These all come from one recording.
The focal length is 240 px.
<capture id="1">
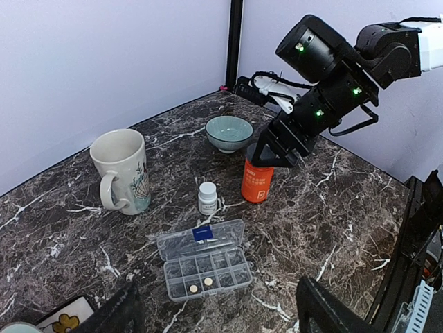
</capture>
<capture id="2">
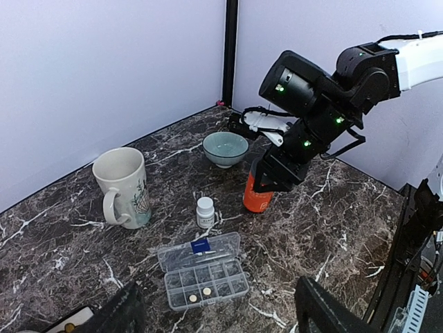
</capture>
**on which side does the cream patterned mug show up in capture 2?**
left

